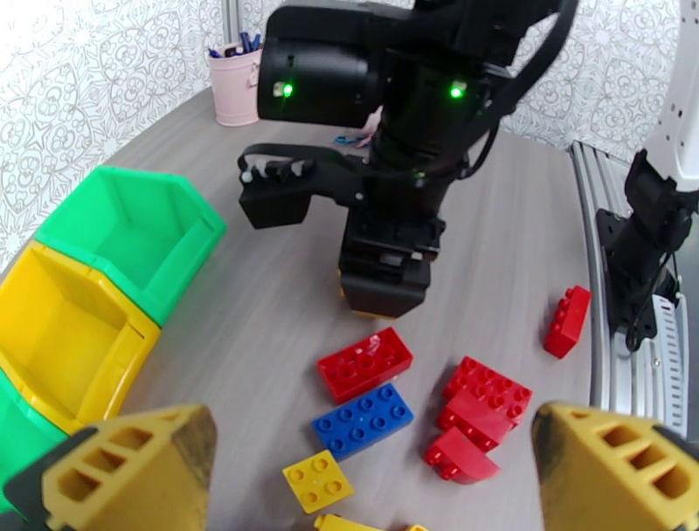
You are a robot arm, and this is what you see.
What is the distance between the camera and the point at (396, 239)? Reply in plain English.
22 cm, roughly.
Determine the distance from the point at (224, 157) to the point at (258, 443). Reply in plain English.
About 37 cm apart.
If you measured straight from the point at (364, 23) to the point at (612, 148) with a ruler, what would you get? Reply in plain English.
About 63 cm apart.
